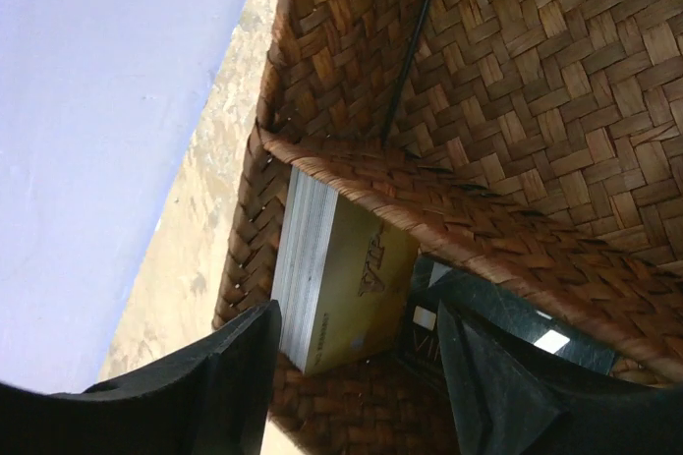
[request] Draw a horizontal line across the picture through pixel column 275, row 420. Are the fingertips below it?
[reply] No
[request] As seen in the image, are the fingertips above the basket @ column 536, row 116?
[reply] No
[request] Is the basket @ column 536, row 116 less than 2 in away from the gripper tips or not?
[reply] No
